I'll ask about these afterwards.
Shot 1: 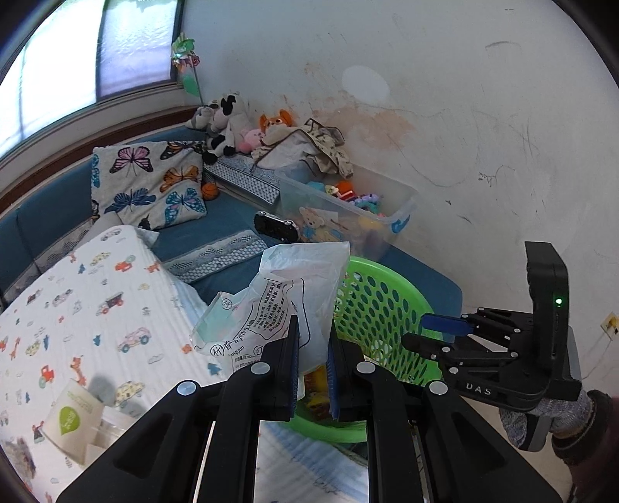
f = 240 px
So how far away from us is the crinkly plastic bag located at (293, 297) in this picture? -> 124 millimeters
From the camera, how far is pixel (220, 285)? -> 704 millimeters
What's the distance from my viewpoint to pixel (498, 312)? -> 189 millimeters
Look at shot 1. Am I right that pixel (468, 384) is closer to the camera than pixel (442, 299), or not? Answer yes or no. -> yes
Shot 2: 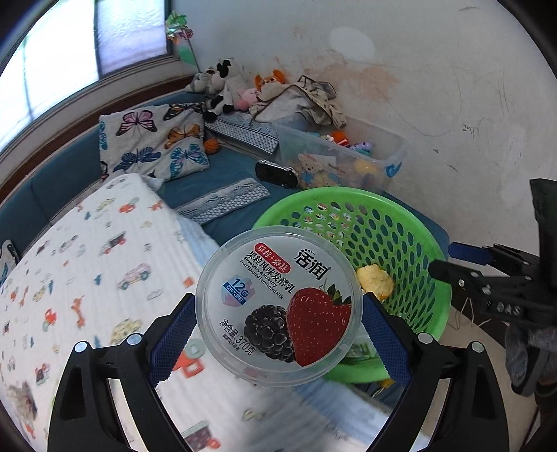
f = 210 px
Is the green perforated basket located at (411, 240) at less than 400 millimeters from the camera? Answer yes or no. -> yes
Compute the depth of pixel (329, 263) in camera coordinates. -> 115 millimeters
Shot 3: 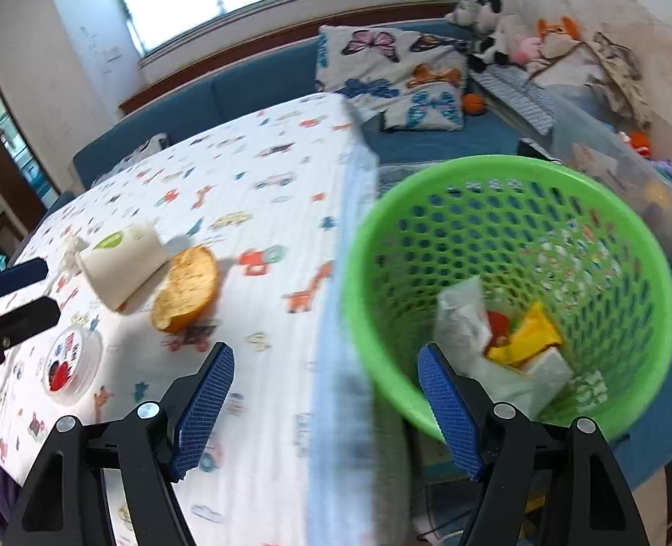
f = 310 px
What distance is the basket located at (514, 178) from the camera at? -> 265 millimeters
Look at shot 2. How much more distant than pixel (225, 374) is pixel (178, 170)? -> 723 millimeters
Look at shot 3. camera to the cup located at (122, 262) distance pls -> 238 millimeters
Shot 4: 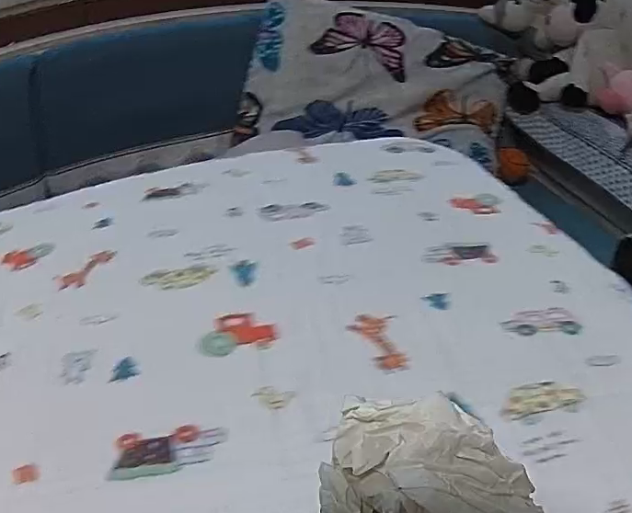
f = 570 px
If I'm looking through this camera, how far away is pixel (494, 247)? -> 408 millimeters
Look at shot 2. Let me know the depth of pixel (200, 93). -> 1004 millimeters
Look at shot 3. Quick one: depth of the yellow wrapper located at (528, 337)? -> 289 millimeters
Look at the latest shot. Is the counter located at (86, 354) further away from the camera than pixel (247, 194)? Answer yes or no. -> no
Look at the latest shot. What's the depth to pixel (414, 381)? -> 289 millimeters
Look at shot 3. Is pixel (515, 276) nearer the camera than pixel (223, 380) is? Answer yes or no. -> no
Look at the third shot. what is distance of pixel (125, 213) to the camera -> 422 millimeters
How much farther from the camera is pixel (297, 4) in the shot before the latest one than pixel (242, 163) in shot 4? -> 782 millimeters
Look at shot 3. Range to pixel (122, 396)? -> 194 millimeters
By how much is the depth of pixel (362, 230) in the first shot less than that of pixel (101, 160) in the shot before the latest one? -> 608 millimeters
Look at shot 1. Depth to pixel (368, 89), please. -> 670 millimeters
